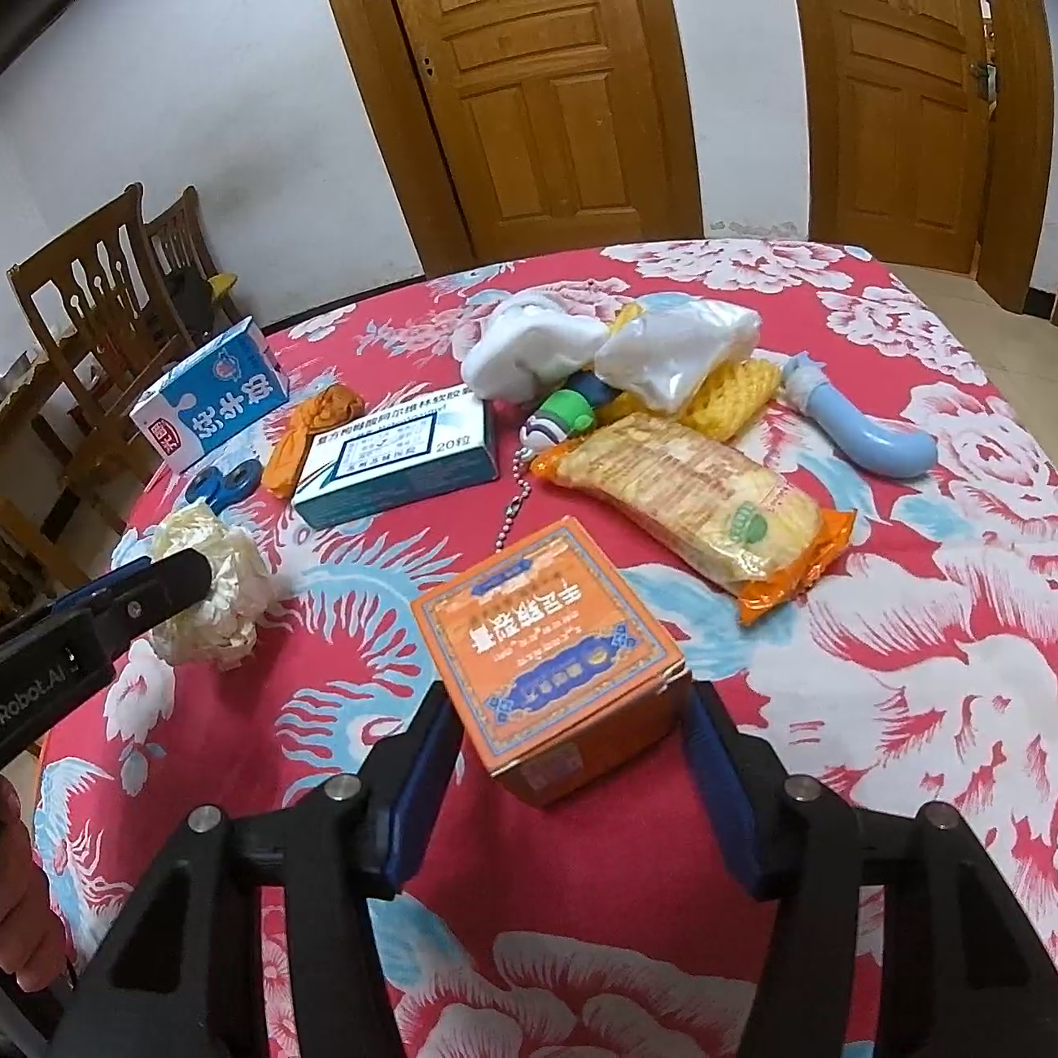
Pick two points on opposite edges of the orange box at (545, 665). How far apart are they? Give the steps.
Real size ≈ 4.3 cm
Edges: (459, 715), (645, 609)
Size in the image = √((645 - 459)² + (715 - 609)²) = 214 px
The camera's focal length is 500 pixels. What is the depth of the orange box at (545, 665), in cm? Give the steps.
Distance = focal length × real size / size in the image = 500 × 4.3 / 214 = 10.0 cm
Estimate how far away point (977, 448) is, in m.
0.160
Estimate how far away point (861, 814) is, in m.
0.070
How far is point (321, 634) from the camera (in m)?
0.169
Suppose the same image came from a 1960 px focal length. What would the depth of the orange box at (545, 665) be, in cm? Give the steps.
Distance = focal length × real size / size in the image = 1960 × 4.3 / 214 = 39.4 cm
